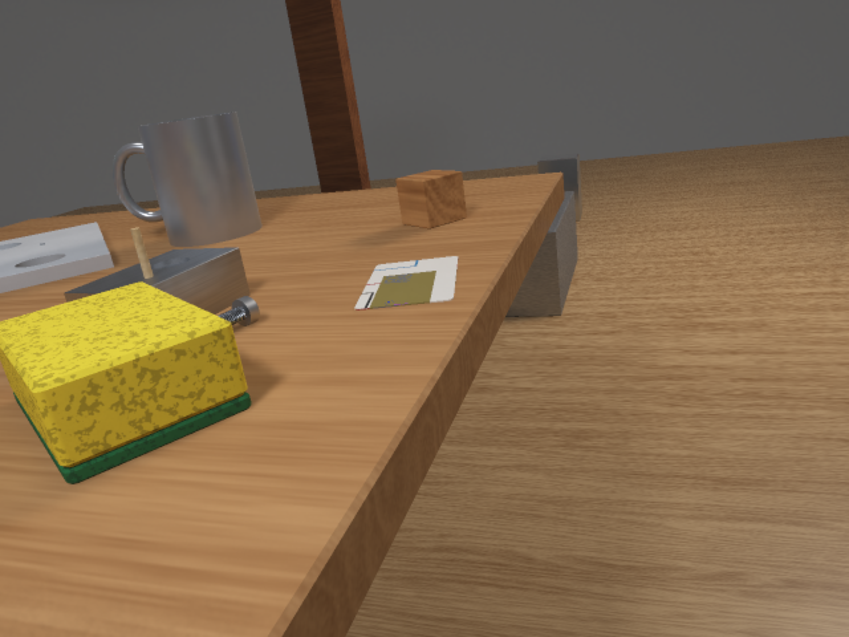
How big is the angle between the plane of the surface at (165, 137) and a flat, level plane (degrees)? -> 90
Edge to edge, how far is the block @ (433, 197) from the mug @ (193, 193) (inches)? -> 6
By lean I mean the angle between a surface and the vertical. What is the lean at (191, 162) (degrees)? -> 0
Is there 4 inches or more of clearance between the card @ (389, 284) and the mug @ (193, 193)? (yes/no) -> yes
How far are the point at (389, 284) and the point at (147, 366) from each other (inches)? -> 7
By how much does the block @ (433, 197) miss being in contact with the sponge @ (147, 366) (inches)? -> 9
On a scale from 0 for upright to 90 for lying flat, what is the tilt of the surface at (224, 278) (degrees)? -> 0
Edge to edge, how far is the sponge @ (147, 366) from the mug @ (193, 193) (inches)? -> 10
